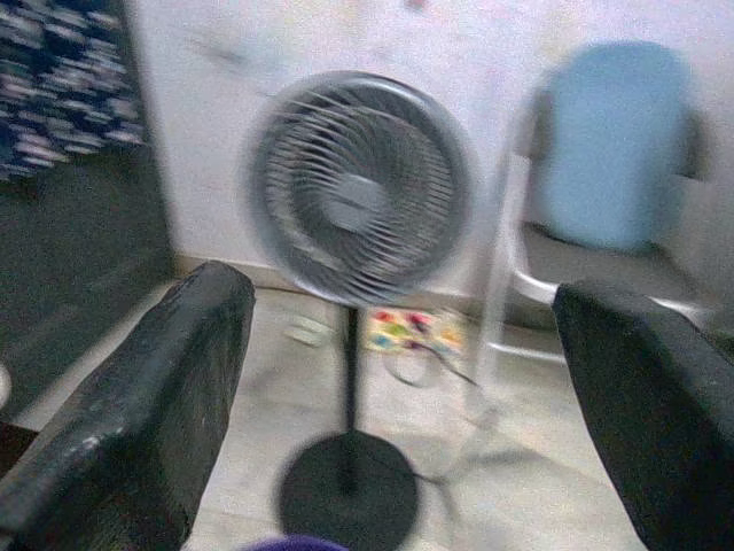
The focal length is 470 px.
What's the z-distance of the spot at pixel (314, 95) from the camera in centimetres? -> 48.4 cm
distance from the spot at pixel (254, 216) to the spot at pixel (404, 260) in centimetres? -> 17.9 cm
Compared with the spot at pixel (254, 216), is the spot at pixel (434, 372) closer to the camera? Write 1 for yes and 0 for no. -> 0
